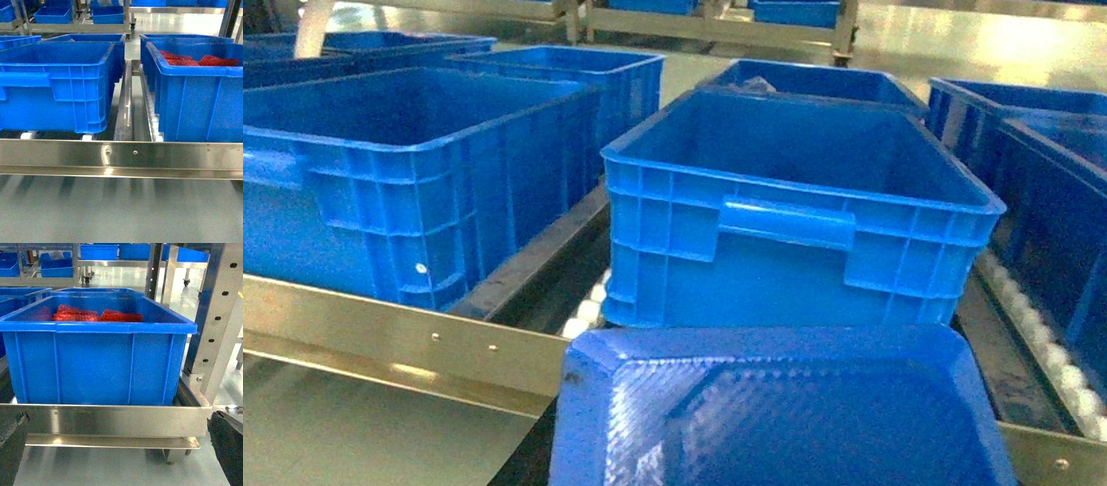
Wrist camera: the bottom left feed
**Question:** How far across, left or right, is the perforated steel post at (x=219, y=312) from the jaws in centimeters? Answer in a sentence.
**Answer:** Compared with the fingertips, the perforated steel post at (x=219, y=312) sits off to the side by 22.9 cm to the right.

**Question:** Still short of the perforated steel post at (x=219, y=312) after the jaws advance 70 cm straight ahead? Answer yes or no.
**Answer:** no

